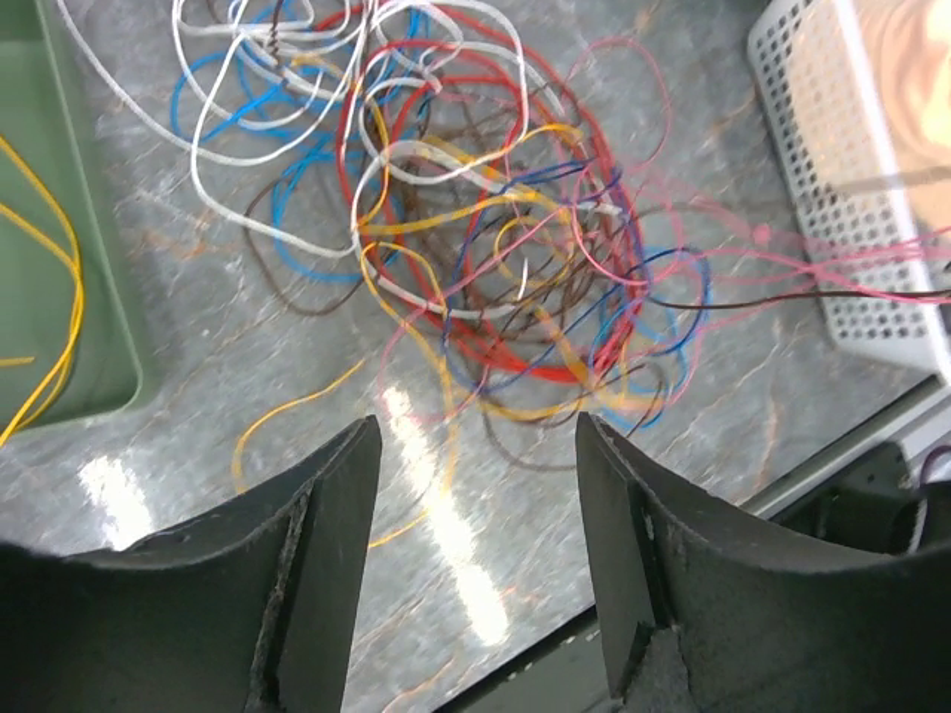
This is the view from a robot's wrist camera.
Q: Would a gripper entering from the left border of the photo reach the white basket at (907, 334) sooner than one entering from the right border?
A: no
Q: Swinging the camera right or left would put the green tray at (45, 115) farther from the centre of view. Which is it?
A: right
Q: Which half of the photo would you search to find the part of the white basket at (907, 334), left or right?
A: right
